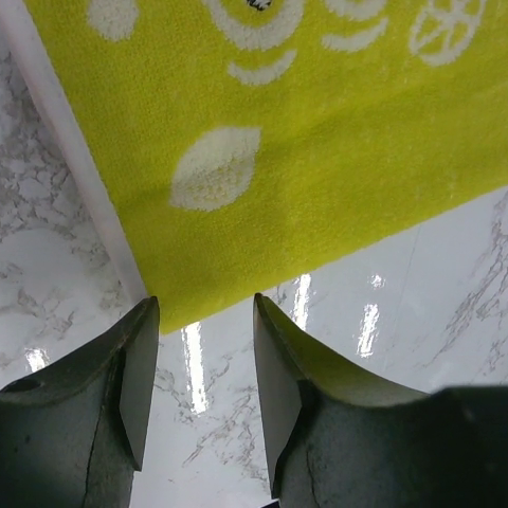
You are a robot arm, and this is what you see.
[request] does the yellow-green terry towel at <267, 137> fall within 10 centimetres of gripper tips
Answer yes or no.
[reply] Yes
